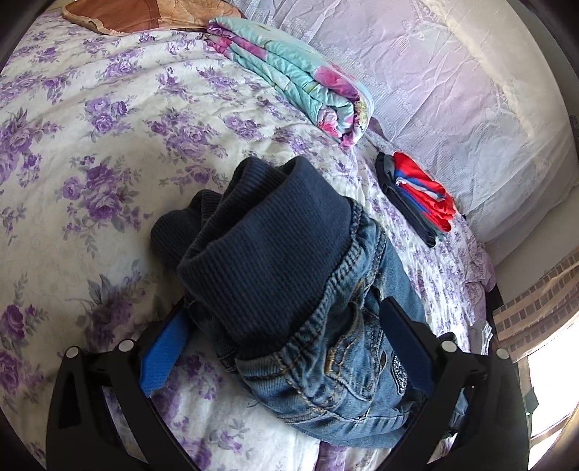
Guess how far the dark ribbed waistband at 267,232 is from the lens. (in cm) Answer: Approximately 7.5 cm.
How far back from the lens is the jeans at 325,344? (in cm) Answer: The camera is 8.2 cm from the jeans at 325,344.
Estimate the distance between the camera and point 225,70. (in cm) Answer: 27.9 cm from the camera.
